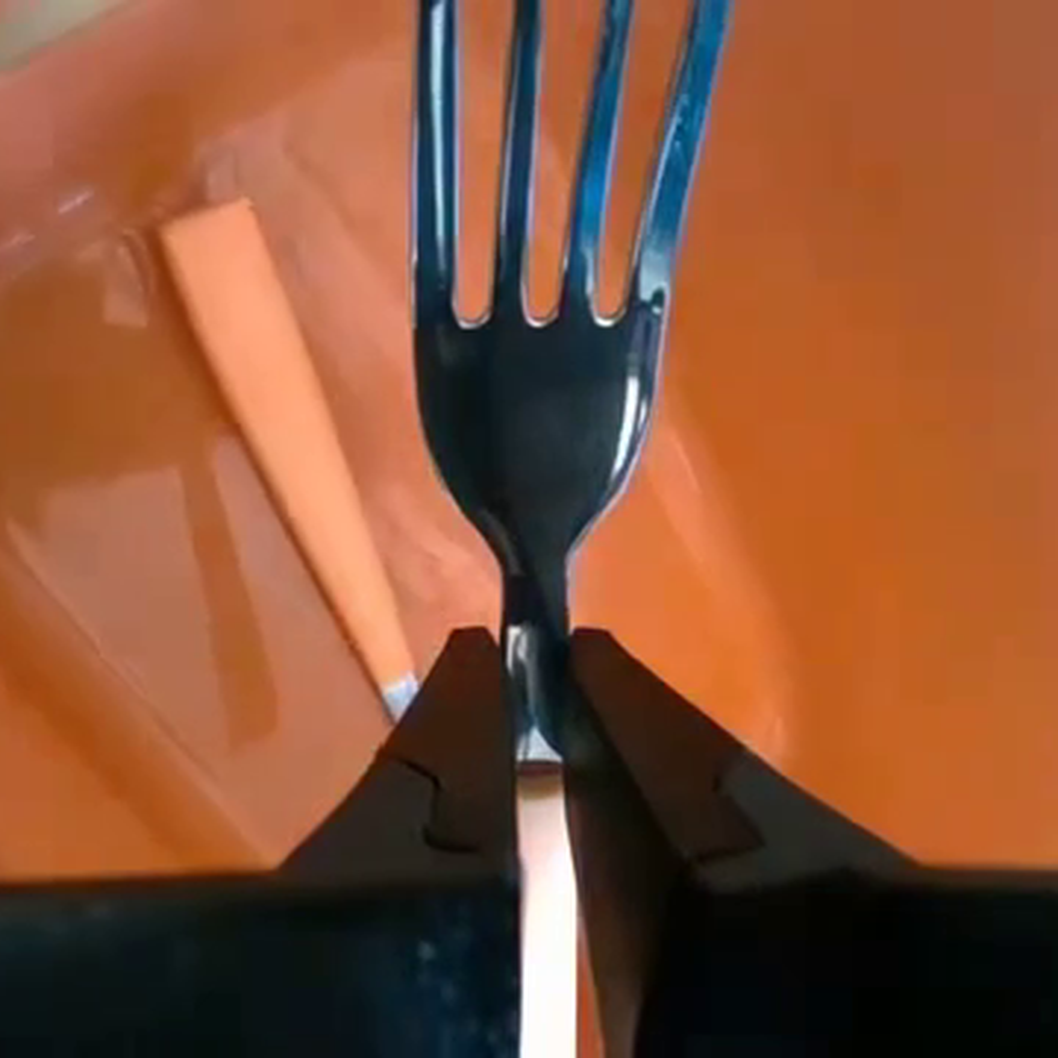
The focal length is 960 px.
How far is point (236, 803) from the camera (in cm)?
21.5
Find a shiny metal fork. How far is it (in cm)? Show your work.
Pixel: (536, 386)
Edge pixels: (415, 329), (657, 376)
Size in pixels = √((657 − 415)² + (376 − 329)²) = 247 px
True size ≈ 2.7 cm
Depth = focal length × true size ÷ size in pixels = 960 × 2.7 ÷ 247 = 10.5 cm
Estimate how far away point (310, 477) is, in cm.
19.6
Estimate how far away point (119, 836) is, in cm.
20.7
